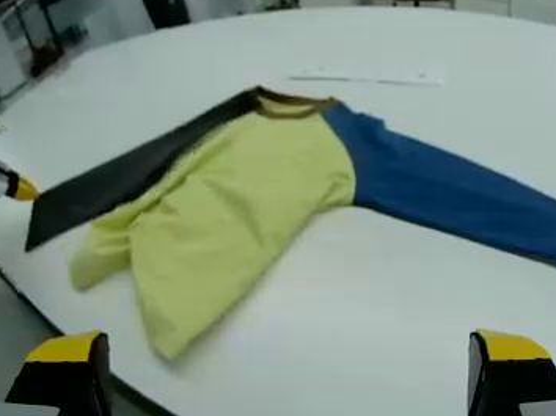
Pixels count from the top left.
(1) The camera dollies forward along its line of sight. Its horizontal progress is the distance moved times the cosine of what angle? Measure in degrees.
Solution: 44
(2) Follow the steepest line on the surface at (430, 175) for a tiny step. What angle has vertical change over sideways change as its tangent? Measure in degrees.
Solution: 1
